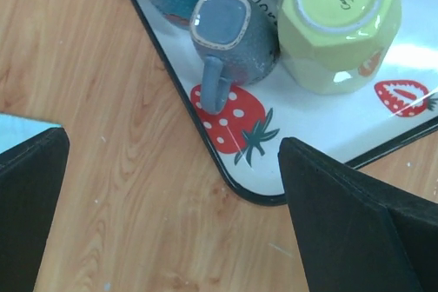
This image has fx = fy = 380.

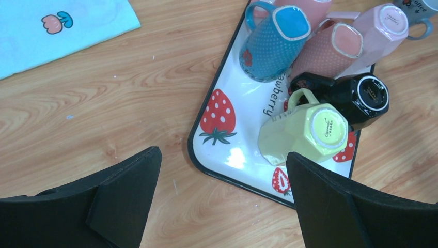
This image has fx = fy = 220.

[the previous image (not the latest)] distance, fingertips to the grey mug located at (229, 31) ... 0.137m
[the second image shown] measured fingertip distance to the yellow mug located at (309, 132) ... 0.142m
